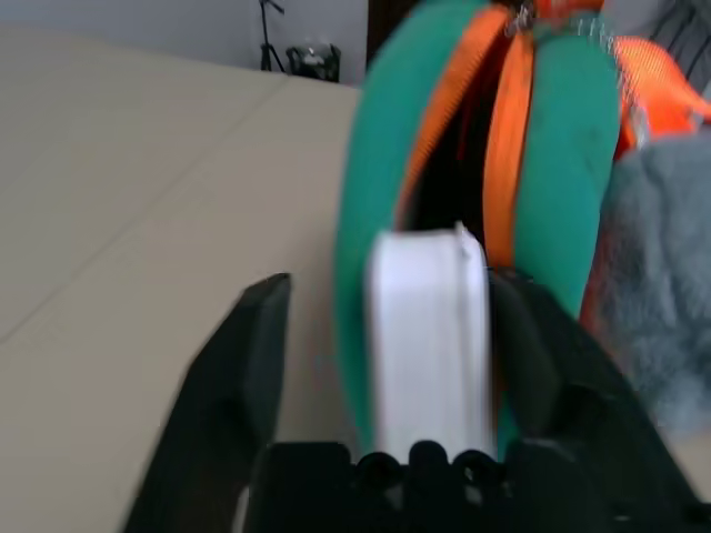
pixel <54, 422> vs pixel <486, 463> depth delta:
0.21 m.
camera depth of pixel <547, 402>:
0.08 m.
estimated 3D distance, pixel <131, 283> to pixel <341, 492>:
0.35 m.
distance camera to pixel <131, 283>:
0.36 m.
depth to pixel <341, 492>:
0.06 m.
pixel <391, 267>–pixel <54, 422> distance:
0.27 m.
